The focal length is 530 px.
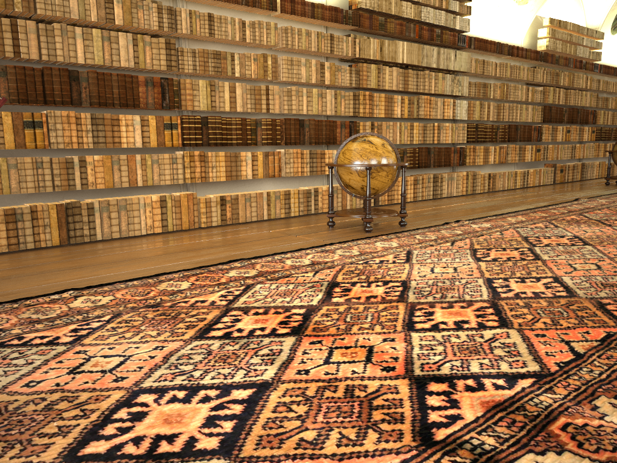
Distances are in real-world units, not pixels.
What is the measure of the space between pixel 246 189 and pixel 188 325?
6.33 m

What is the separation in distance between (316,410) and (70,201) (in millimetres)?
5613

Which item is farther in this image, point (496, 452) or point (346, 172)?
point (346, 172)

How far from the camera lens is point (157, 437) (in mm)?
2299

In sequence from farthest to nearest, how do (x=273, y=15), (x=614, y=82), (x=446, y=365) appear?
(x=614, y=82), (x=273, y=15), (x=446, y=365)

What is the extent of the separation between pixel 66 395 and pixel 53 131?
5.36 metres

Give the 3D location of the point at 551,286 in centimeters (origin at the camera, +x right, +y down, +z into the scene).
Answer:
(209, 38, 461)

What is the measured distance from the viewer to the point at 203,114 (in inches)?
359

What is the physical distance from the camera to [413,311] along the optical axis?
13.0 feet

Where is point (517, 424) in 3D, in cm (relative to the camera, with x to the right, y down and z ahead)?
(93, 81, 238)

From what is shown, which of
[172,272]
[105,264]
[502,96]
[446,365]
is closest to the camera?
[446,365]

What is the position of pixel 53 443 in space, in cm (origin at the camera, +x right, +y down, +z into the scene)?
(-108, 85, 227)

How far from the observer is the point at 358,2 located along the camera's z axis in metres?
10.5

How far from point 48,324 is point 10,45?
14.8 feet

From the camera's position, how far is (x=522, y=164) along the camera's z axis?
1665 centimetres

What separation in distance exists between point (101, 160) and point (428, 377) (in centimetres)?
618

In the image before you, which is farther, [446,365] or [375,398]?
[446,365]

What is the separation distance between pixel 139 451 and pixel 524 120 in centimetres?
1520

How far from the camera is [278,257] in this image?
5961 millimetres

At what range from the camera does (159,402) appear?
262 centimetres

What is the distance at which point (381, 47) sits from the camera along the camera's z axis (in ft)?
36.0

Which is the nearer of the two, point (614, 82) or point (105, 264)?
point (105, 264)

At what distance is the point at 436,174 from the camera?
39.4 feet
